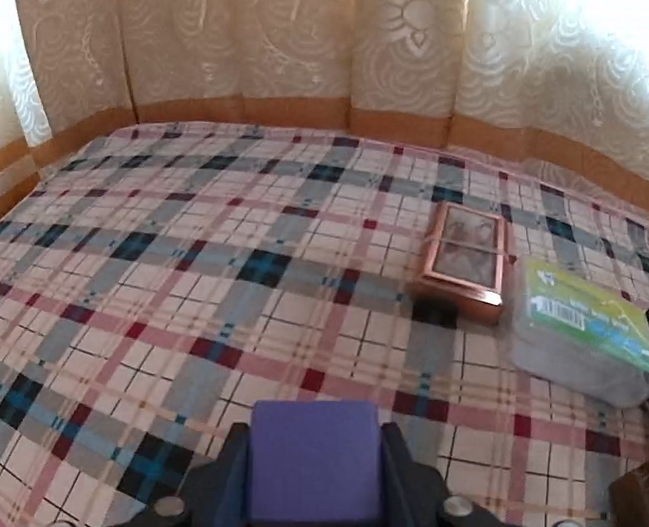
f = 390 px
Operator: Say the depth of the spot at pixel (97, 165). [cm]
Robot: The spot at pixel (97, 165) sits about 30.4 cm away.
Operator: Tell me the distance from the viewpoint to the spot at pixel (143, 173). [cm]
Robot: 27.7 cm, roughly.
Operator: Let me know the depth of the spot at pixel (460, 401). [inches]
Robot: About 5.2 in.
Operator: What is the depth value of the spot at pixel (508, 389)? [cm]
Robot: Estimated at 13.6 cm.
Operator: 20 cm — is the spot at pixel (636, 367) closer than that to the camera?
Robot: Yes.
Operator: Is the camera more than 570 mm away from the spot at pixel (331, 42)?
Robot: No.
